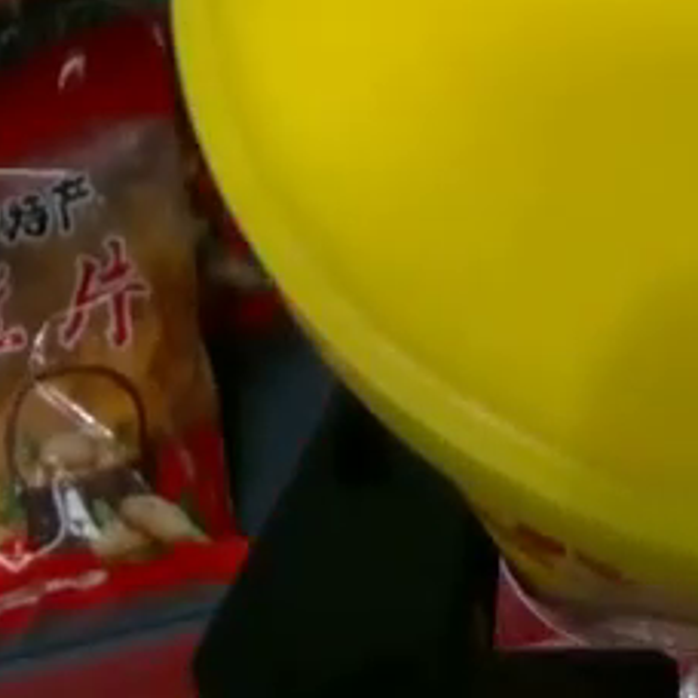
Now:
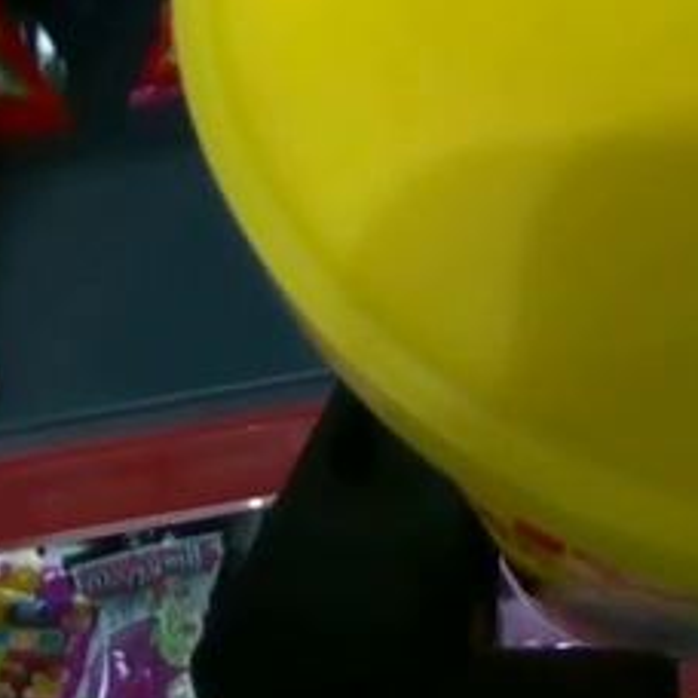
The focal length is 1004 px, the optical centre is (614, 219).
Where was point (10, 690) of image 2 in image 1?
out of view
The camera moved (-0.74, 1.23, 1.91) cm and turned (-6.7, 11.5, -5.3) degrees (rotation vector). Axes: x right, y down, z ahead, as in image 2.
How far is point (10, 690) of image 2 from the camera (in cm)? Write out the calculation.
In image 1: out of view, so can't triangulate
Depth ≈ 67.8 cm
